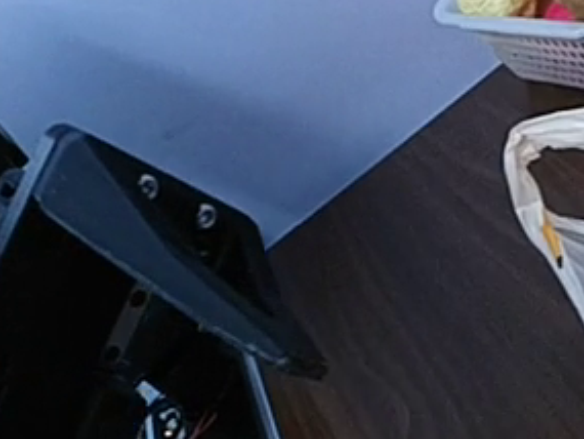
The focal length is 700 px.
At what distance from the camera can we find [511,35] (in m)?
0.550

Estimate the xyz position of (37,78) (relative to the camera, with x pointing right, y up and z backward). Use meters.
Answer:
(-0.247, 0.138, -0.640)

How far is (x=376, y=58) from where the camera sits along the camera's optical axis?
0.722 meters

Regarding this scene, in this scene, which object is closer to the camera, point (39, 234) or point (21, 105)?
point (39, 234)

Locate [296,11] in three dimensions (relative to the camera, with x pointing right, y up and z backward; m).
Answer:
(0.006, 0.208, -0.678)

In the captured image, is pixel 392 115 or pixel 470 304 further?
pixel 392 115

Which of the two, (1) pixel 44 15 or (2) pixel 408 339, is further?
(1) pixel 44 15

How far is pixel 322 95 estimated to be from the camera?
72.4cm

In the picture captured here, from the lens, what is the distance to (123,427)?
20.4 cm

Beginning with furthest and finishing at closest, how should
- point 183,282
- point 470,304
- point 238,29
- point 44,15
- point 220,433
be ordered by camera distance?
point 238,29, point 44,15, point 220,433, point 470,304, point 183,282

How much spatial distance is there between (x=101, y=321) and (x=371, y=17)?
57.9cm

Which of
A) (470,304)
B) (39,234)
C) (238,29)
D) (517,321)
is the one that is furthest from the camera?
(238,29)

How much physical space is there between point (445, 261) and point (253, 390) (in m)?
0.189

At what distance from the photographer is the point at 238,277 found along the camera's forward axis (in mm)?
171

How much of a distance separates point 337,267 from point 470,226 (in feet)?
0.436

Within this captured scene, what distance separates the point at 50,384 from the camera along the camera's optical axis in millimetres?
186

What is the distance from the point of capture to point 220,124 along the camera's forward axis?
2.329 ft

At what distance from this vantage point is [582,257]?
28.8 centimetres

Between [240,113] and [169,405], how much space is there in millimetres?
301

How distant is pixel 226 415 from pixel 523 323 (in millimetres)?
252

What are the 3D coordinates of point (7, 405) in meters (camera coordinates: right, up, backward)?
(-0.079, -0.052, -0.178)

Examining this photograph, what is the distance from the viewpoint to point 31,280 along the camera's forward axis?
170 mm

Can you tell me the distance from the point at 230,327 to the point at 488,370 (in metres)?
0.352
